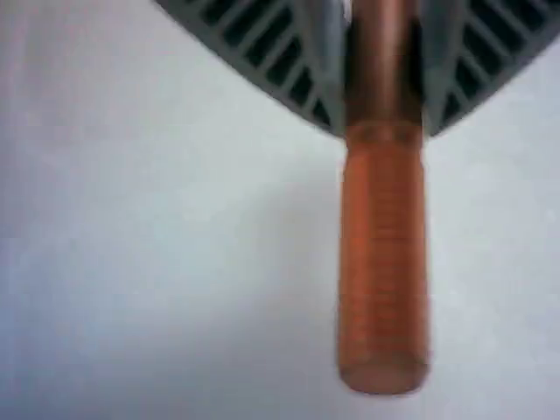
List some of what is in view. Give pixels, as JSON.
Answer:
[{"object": "bolt", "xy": [381, 262]}]

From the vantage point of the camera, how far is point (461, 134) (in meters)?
0.160
